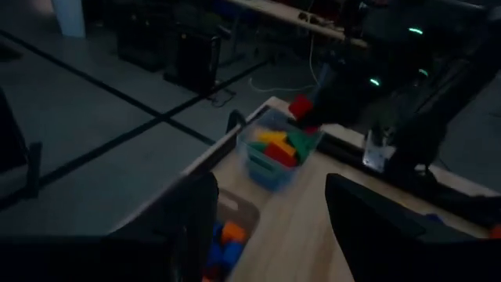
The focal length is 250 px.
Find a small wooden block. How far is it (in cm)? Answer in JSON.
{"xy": [233, 234], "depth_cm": 37.6}
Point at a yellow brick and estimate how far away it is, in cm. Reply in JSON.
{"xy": [286, 147], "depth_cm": 54.0}
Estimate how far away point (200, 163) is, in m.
0.513
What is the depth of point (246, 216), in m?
0.375
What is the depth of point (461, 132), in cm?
287.1
